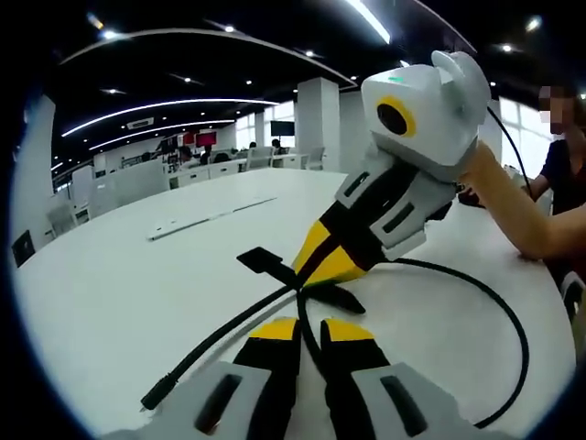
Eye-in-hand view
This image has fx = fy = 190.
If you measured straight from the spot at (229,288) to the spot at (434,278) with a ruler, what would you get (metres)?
0.201 metres
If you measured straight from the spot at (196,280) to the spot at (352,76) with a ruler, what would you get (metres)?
5.054 metres
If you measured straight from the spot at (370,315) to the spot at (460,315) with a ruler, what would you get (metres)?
0.082 metres
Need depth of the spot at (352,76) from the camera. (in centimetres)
348.0 centimetres
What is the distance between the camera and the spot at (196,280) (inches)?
6.7 inches
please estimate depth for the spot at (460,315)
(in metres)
0.110 metres
